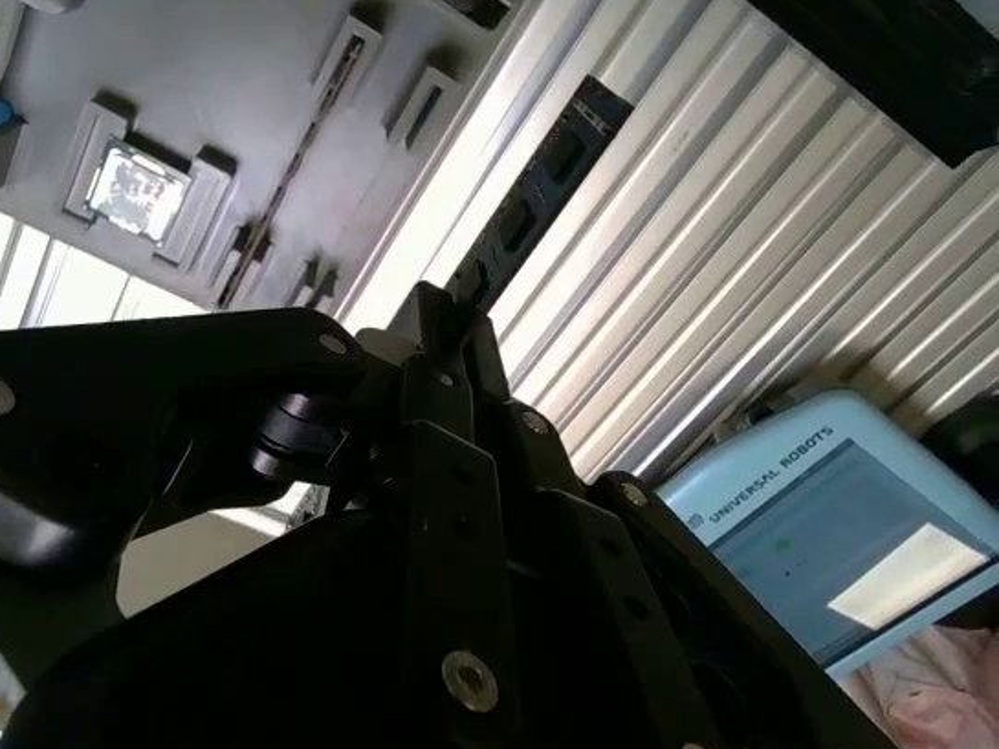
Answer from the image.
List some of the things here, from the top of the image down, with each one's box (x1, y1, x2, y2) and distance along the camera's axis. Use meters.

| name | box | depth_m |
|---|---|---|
| silver CPU chip | [86, 139, 191, 244] | 0.314 |
| light blue tablet | [660, 392, 999, 676] | 0.414 |

